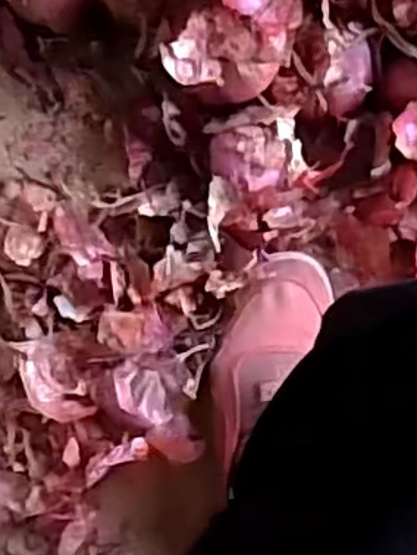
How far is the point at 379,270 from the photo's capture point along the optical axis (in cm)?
70.2

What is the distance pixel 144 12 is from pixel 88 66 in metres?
0.093

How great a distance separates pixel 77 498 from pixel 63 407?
7.5 cm

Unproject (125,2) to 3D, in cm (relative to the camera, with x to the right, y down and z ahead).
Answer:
(-6.6, -21.8, 67.8)

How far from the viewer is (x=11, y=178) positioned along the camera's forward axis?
718 mm

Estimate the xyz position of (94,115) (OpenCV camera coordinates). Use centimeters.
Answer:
(-9.6, -13.6, 71.7)

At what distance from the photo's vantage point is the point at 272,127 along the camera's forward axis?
0.660 meters

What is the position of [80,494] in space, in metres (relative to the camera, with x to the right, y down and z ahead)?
(-0.105, 0.176, 0.687)

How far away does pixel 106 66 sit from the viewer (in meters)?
0.735

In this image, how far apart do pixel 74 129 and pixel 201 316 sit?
19.4 cm

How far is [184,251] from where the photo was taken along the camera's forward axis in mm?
682

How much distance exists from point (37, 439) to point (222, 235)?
9.04 inches

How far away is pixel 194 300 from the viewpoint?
0.680m

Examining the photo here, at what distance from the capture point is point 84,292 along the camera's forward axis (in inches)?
27.10

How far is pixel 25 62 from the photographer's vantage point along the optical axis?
2.379 ft

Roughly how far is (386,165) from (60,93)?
0.277m

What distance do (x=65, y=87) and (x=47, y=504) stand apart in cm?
34.8

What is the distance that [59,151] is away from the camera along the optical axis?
72.6 centimetres
